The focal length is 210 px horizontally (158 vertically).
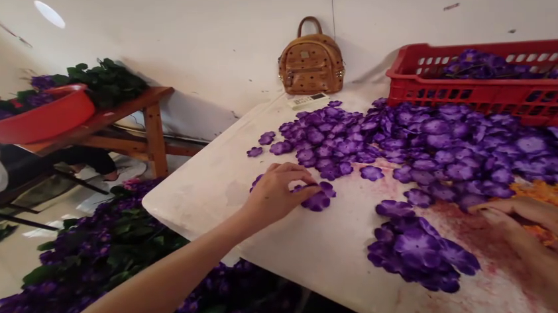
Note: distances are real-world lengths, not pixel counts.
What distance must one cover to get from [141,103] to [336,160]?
1207 mm

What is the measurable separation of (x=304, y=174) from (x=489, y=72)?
398 millimetres

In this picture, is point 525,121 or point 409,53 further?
point 409,53

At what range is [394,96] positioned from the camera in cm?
41.0

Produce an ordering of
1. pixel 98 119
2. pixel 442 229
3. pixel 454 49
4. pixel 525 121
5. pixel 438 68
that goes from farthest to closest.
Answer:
1. pixel 98 119
2. pixel 438 68
3. pixel 454 49
4. pixel 525 121
5. pixel 442 229

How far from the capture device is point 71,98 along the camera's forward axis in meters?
0.96

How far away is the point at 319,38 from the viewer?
0.54 m

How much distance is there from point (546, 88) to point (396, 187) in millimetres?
314

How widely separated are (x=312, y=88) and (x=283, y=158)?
325mm

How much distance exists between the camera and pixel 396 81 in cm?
37.5

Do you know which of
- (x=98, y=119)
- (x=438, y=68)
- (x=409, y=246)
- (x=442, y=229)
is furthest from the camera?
(x=98, y=119)

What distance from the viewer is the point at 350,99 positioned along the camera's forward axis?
0.58 metres

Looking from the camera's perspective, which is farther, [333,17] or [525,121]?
[333,17]

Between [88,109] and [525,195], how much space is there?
5.042 feet

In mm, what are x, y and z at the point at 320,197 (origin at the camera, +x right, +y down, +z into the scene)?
(70, 89, 344)

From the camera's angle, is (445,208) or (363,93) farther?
(363,93)

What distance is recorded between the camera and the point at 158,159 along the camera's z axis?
137.7cm

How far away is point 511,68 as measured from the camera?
1.115ft

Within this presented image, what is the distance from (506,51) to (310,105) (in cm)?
47.3

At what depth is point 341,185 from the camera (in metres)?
0.37

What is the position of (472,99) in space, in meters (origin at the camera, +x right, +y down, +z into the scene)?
(0.354, -0.138, 0.339)

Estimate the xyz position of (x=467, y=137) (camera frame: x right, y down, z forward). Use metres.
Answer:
(0.314, -0.041, 0.318)

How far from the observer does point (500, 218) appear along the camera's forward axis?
0.623ft
